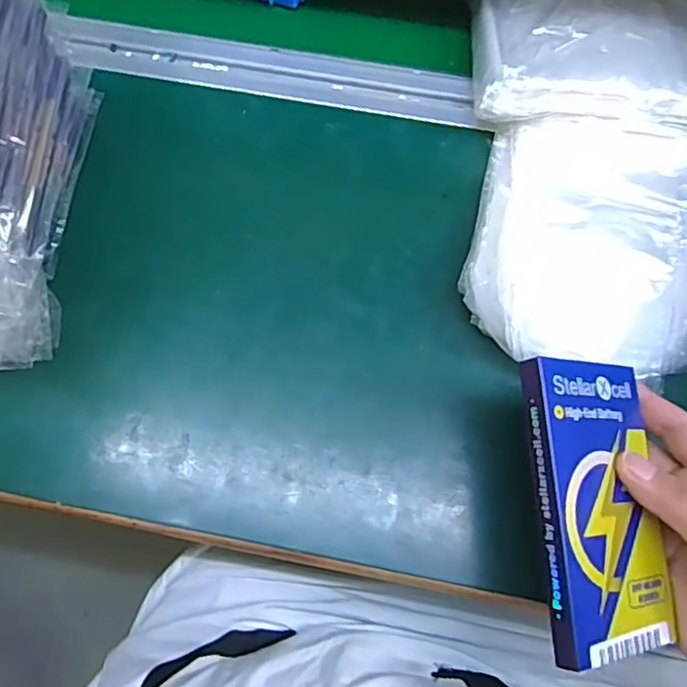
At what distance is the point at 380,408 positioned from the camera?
1.196ft

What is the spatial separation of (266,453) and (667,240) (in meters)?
0.277

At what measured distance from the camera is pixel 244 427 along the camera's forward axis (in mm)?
362

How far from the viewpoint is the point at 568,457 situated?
0.274 meters

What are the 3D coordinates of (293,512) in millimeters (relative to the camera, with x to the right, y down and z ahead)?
(-28, 95, 344)

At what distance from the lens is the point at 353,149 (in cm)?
41.5

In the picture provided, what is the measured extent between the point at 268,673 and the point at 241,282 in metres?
0.240

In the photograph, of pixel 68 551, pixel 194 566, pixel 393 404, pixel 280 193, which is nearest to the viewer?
pixel 393 404

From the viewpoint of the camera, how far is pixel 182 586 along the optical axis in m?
0.453

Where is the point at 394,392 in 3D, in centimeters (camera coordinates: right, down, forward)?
(3.0, 3.0, 36.7)

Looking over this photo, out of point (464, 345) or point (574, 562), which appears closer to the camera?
point (574, 562)

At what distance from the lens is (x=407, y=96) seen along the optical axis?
1.445 ft

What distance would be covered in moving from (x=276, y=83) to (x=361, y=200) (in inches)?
4.78

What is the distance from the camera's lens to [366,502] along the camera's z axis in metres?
0.346

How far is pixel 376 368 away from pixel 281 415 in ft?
0.208

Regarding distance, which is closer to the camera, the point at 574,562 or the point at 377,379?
the point at 574,562

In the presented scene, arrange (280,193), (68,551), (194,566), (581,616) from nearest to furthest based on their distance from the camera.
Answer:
(581,616)
(280,193)
(194,566)
(68,551)

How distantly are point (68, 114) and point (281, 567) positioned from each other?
32.7cm

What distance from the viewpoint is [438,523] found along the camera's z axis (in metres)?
0.343

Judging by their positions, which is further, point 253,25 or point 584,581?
point 253,25

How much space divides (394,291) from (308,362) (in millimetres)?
70

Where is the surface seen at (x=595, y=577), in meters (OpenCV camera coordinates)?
(0.110, 0.103, 0.269)

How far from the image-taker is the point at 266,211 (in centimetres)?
40.6
